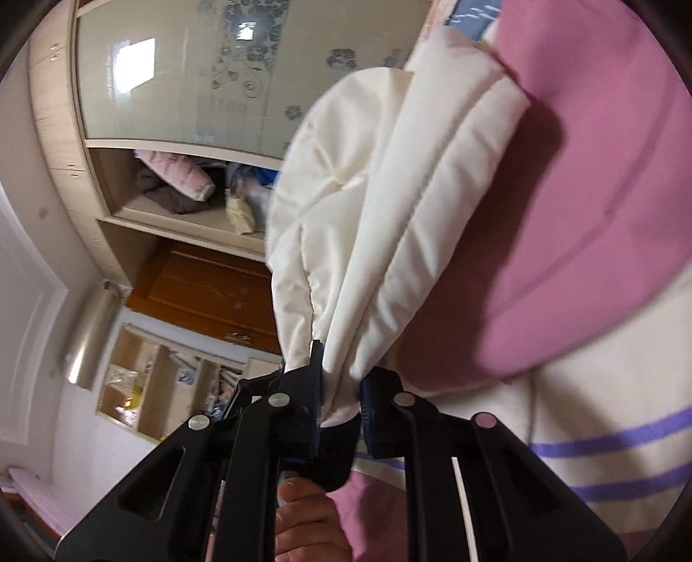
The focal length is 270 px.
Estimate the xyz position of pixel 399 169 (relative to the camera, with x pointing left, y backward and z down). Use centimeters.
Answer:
(-1.6, -7.1, -3.2)

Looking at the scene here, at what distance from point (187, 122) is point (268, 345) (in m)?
1.573

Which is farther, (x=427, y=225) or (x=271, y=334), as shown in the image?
(x=271, y=334)

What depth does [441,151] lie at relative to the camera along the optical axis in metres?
0.062

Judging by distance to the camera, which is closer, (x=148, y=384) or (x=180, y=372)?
(x=148, y=384)

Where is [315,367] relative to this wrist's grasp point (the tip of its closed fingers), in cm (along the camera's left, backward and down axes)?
(1.1, 3.3, -0.5)

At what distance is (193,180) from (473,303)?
4.126 ft

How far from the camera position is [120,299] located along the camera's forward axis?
5.489 ft

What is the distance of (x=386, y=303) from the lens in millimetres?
82

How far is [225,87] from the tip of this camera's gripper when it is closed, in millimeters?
956

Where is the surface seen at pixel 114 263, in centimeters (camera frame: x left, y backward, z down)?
(173.3, -147.8, -13.7)

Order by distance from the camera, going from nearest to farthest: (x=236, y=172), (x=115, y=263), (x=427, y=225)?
(x=427, y=225)
(x=236, y=172)
(x=115, y=263)

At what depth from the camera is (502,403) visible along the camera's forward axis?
0.109 m

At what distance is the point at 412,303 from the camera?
8.1cm

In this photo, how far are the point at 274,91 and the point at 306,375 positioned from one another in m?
0.901

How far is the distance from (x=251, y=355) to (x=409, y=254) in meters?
1.983

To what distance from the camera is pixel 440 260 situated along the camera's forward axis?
0.242 feet

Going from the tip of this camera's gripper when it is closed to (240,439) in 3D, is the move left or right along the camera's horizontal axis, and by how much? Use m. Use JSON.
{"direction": "left", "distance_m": 0.029}

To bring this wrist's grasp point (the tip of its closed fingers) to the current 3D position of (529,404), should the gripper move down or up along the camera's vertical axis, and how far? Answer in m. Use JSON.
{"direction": "down", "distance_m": 0.018}

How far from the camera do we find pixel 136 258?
1.714 m

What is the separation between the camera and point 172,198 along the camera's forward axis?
1195mm

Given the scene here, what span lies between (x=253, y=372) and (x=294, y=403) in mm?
1646

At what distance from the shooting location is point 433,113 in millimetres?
62

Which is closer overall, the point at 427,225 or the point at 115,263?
the point at 427,225

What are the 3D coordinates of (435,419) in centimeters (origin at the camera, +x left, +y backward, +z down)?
(-2.8, -6.9, 4.1)

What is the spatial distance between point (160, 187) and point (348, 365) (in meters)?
1.637

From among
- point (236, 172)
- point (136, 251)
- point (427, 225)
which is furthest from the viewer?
point (136, 251)
